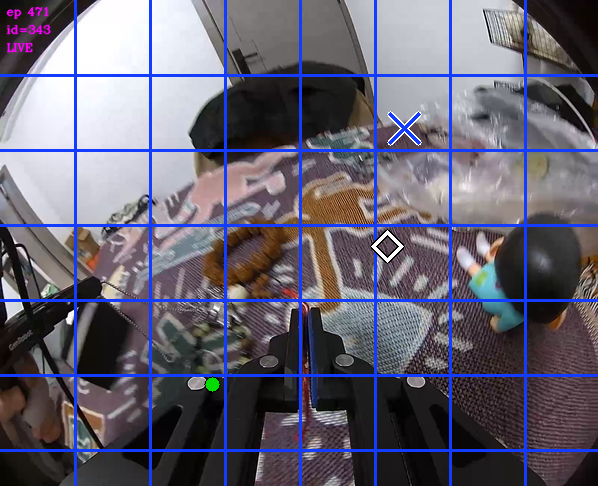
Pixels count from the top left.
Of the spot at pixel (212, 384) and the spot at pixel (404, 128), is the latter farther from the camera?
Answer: Yes
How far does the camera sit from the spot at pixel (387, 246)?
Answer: Close to 20.1cm.
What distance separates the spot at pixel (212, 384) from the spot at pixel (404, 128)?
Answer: Around 41.4cm.
